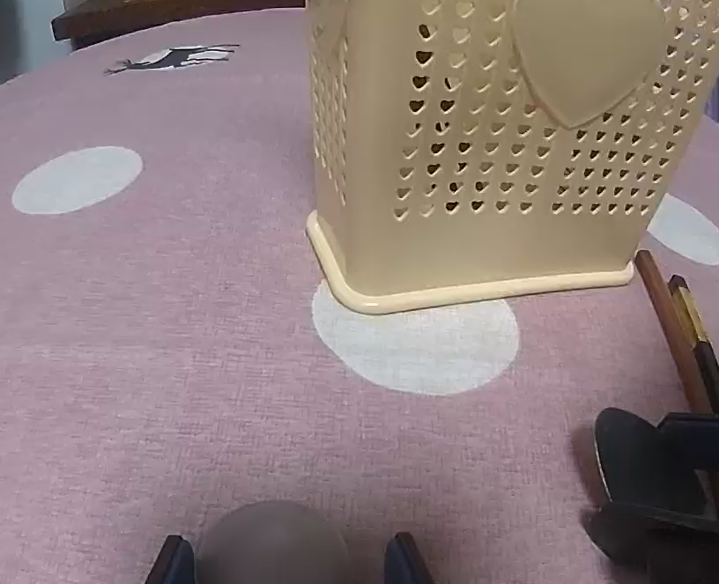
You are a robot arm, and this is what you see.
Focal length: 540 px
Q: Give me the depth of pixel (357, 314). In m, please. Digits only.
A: 0.182
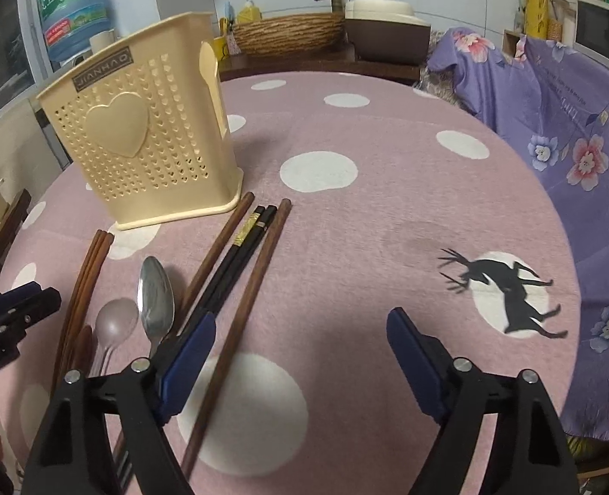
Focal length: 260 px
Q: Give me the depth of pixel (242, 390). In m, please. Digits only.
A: 0.121
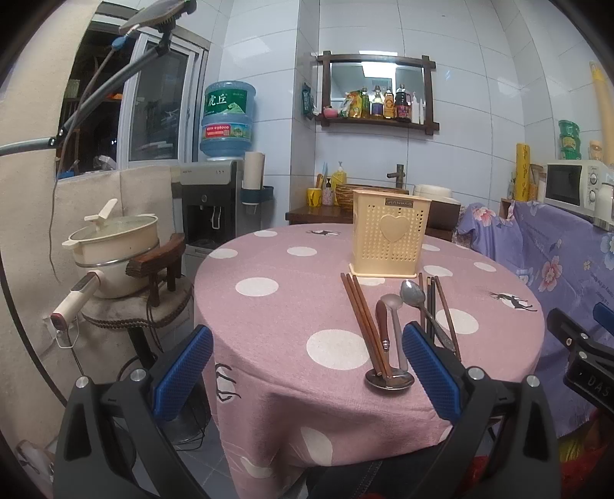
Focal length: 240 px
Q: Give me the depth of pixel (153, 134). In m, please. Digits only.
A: 0.859
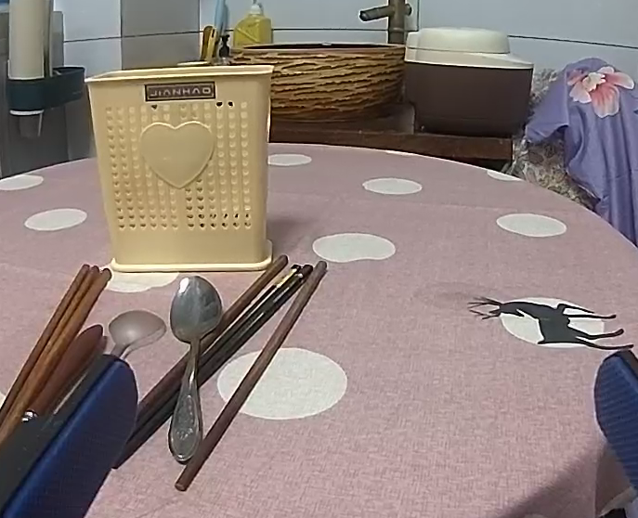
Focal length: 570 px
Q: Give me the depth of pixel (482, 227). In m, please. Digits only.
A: 0.540
